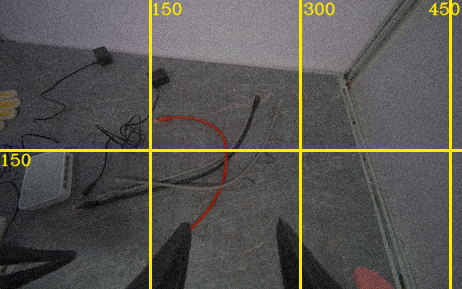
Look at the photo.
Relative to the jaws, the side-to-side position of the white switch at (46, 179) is 14.5 inches left.
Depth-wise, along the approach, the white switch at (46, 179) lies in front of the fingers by 7.7 inches.
